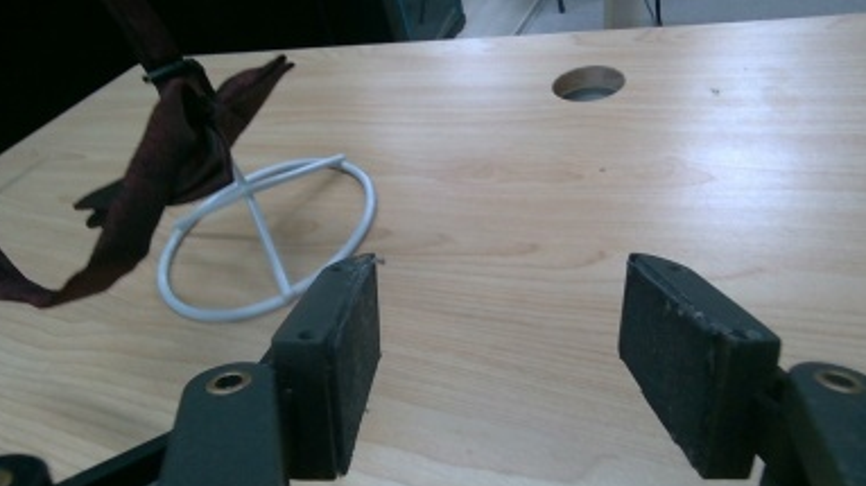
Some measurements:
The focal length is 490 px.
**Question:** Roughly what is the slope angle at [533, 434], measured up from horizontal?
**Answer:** 0 deg

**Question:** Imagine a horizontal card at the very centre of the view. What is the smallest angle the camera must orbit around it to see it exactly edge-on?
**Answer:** 42 deg

